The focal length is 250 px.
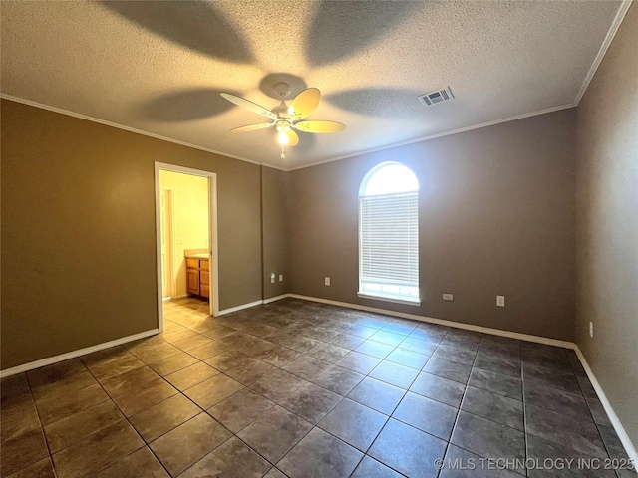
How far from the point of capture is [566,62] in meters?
1.90

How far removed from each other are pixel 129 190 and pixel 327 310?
319 centimetres

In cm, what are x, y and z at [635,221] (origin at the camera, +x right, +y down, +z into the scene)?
(178, -10, 140)

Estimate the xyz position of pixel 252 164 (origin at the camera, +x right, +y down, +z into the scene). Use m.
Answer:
(-1.18, -1.32, 4.40)

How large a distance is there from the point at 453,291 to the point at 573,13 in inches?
107

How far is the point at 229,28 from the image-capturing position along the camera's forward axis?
5.06ft

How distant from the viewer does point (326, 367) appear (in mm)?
2320

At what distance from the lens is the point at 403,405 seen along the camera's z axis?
5.89 ft

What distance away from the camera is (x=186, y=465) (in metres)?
1.34

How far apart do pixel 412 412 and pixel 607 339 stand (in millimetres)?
1476

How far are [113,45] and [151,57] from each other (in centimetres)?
21

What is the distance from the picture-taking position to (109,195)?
2832mm

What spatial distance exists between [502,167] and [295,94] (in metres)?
2.52

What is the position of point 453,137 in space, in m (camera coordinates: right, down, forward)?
(1.74, -1.32, 3.23)

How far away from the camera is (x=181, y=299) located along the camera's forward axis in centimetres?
504

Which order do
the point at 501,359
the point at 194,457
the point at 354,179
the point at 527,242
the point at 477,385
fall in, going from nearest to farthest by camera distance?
the point at 194,457 → the point at 477,385 → the point at 501,359 → the point at 527,242 → the point at 354,179

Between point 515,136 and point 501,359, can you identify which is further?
point 515,136

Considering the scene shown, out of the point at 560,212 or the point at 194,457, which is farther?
the point at 560,212

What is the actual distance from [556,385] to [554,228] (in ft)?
5.22

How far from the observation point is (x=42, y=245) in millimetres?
2428

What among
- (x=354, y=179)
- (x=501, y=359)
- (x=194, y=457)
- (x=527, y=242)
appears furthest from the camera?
(x=354, y=179)

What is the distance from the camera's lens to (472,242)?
3.14 m

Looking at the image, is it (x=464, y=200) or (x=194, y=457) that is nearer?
(x=194, y=457)
